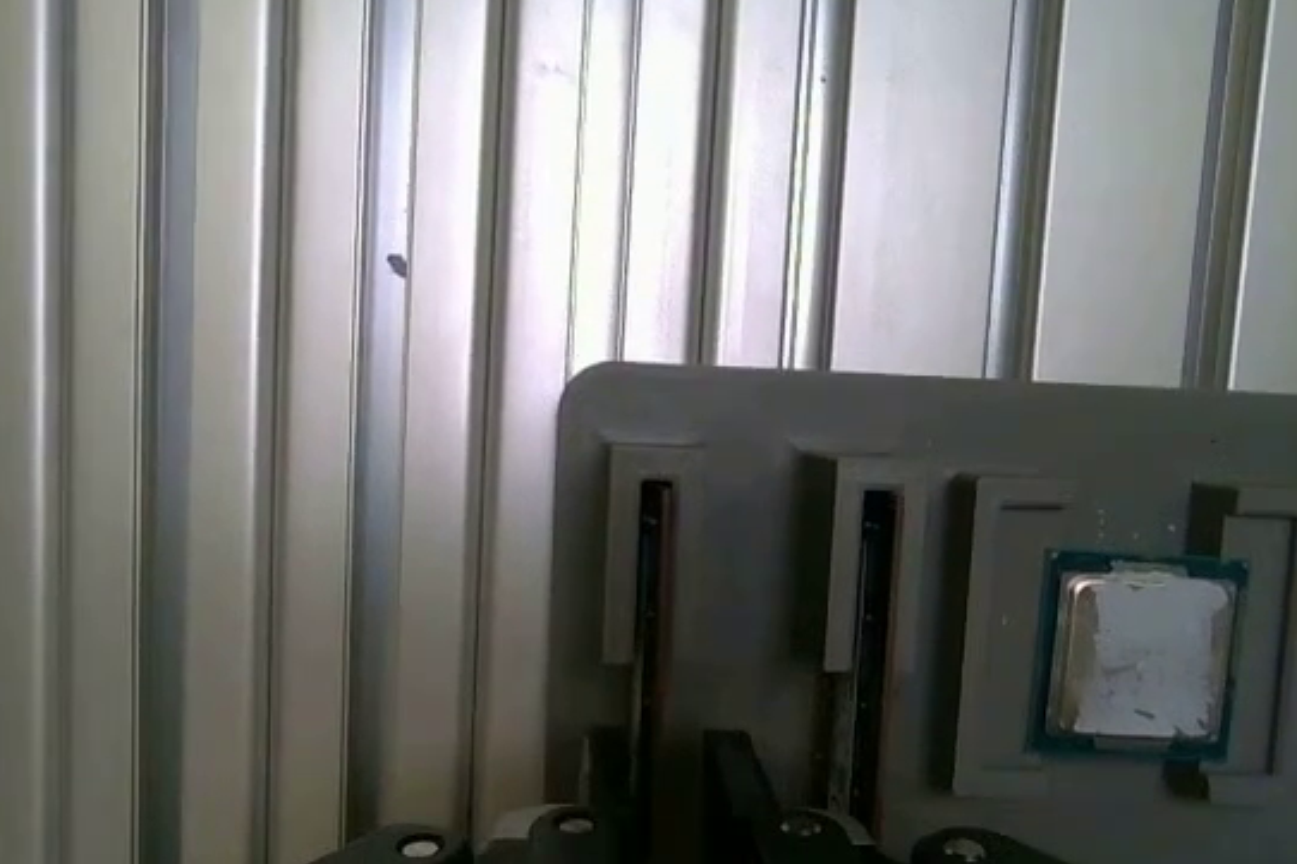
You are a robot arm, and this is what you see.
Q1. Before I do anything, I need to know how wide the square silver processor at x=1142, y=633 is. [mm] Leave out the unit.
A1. 32

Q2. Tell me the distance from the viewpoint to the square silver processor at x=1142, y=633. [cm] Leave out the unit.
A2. 16.5

